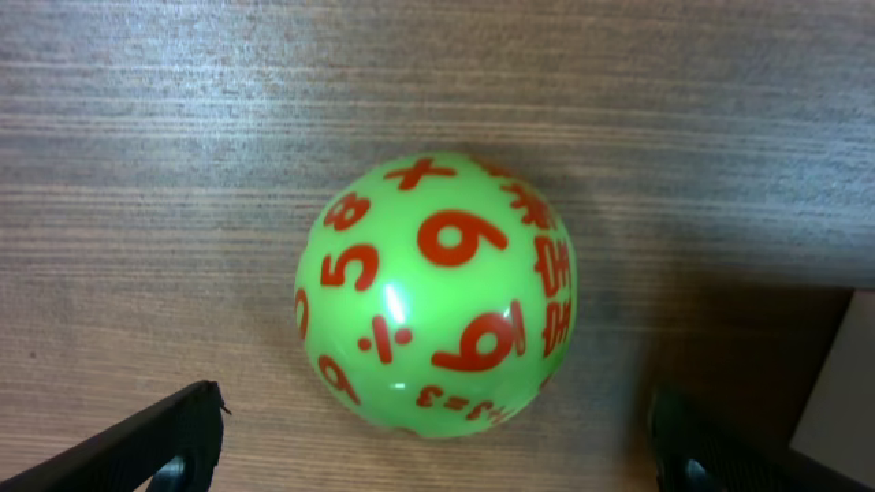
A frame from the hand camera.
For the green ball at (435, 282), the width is 5.8 cm.
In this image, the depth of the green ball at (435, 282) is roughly 7.7 cm.
